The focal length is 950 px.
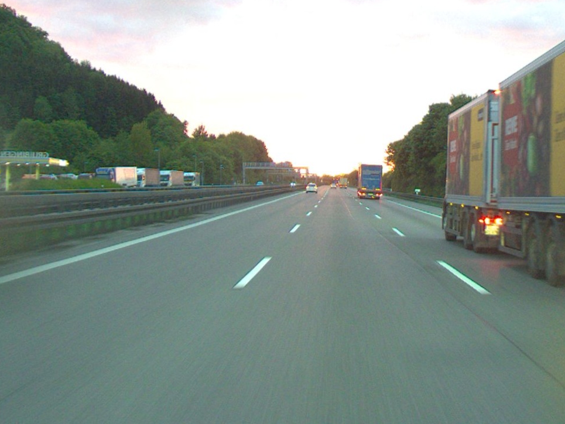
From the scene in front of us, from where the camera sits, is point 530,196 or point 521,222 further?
point 521,222

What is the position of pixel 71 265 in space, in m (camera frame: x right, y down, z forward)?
(-4.08, 0.98, 18.86)

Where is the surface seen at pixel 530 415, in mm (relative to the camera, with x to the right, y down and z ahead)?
(1734, 1360, 6544)

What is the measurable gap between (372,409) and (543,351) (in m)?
2.99

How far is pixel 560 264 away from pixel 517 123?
12.3 ft

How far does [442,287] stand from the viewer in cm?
1536

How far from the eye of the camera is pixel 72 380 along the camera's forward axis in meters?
7.82

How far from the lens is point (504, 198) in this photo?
20.1 m

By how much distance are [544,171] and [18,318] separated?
8814 mm

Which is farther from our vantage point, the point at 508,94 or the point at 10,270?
the point at 508,94

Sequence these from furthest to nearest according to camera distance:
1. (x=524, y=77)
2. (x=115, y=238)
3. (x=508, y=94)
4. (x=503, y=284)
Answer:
(x=115, y=238) > (x=508, y=94) > (x=524, y=77) > (x=503, y=284)

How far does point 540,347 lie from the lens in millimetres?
9340

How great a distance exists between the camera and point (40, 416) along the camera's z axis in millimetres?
6672

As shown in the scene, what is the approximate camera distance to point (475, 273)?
18094 mm

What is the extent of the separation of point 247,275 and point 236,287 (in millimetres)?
2090

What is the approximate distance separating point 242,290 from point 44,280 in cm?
345

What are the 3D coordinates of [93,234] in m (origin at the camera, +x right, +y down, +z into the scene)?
(-5.21, 0.59, 26.84)

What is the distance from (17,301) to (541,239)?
28.8 ft

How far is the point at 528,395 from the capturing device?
23.4 feet

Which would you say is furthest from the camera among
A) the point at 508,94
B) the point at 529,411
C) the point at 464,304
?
the point at 508,94

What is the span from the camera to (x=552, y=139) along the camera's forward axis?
15.3 m

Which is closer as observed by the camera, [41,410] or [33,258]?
[41,410]

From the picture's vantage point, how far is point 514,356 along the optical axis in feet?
29.4
